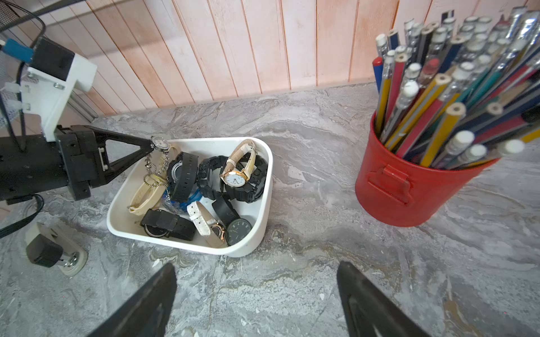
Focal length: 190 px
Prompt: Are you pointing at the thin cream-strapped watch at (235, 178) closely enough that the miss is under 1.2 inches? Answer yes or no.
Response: no

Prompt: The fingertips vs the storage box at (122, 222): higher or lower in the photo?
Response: lower

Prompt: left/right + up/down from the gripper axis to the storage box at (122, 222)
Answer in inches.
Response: left 8.4 inches; down 4.5 inches

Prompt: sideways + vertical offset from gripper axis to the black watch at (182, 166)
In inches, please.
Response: left 4.5 inches; down 1.4 inches

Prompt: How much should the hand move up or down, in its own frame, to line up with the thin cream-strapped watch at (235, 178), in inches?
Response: down 1.7 inches

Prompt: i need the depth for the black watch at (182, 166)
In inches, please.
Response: 10.9 inches

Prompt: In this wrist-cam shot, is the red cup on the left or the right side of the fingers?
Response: right

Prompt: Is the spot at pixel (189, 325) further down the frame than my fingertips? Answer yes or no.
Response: yes

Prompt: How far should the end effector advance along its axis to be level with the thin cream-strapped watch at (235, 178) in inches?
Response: 6.5 inches

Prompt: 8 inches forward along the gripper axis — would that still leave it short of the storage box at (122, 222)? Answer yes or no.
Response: no

